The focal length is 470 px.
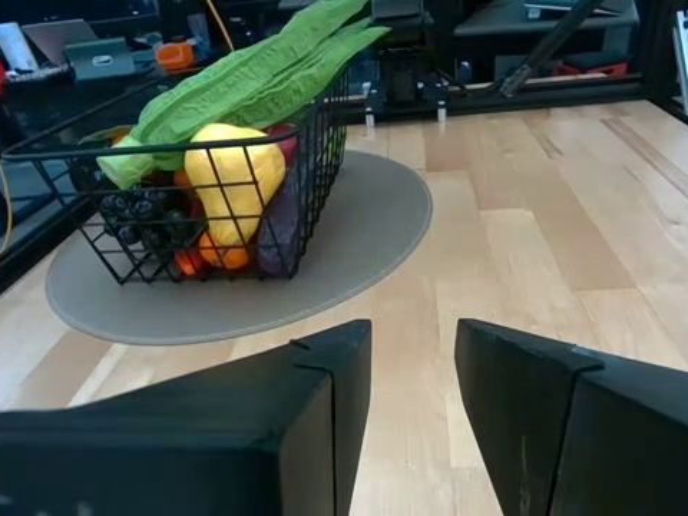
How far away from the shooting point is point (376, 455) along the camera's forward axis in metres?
0.258

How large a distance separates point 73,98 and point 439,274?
2.239m

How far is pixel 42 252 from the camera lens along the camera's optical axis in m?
0.527

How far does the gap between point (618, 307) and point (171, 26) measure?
2.570 metres

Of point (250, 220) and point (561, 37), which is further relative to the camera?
point (561, 37)

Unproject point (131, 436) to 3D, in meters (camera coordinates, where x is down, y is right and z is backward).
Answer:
(0.014, -0.017, -0.038)

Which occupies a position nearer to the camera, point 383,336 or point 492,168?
point 383,336

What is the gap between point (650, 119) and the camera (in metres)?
0.654

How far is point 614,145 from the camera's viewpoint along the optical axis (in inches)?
23.08

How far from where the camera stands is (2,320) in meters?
0.429

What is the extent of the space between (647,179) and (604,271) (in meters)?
0.199

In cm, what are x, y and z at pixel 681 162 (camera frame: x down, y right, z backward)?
(-11.3, 39.9, -51.9)

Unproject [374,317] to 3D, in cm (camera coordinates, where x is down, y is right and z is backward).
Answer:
(4.6, 2.5, -36.1)

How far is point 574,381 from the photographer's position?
0.194 ft

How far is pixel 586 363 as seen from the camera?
62mm

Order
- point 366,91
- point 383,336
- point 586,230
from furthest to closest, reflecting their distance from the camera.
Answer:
point 366,91, point 586,230, point 383,336

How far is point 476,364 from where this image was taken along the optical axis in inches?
3.68

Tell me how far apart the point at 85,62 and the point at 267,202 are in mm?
2046

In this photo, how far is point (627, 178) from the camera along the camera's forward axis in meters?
0.501

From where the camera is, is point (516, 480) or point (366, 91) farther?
point (366, 91)

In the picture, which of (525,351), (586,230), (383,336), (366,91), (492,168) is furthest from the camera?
(366,91)

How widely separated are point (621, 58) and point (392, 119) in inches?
25.39

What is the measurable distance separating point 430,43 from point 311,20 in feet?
1.018
